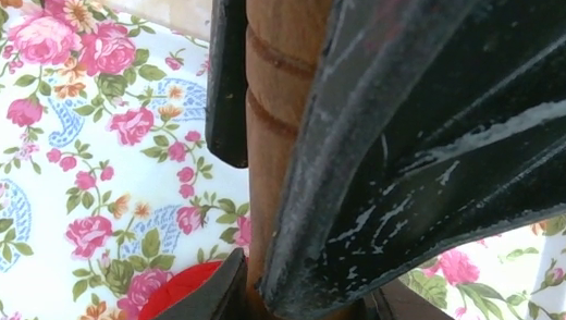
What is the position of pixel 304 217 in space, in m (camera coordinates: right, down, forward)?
(0.003, 0.007, 0.058)

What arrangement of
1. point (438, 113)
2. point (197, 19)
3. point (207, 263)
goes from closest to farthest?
1. point (438, 113)
2. point (207, 263)
3. point (197, 19)

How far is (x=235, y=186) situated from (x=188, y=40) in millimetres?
70

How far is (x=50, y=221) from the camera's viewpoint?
211mm

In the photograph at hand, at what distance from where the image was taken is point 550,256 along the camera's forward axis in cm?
20.6

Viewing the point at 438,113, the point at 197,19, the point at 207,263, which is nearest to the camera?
the point at 438,113

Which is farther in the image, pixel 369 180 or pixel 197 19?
pixel 197 19

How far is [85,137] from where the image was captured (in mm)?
222

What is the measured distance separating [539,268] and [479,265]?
0.03m

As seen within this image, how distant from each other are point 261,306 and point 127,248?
12.2 centimetres

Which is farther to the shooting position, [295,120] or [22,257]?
[22,257]

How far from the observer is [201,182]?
217mm

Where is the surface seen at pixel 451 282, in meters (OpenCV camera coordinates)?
(0.076, 0.055, 0.206)

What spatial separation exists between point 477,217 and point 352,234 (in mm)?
20

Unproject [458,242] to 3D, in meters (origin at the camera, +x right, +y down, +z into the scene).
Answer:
(0.027, 0.013, 0.070)

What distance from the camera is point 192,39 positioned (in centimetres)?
22.2

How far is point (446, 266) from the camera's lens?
0.21m

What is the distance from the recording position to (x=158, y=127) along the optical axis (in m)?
0.22

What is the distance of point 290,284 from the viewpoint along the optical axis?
0.222 ft

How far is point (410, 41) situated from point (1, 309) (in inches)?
8.68

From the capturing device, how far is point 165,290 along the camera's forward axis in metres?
0.20

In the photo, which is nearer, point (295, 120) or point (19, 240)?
point (295, 120)
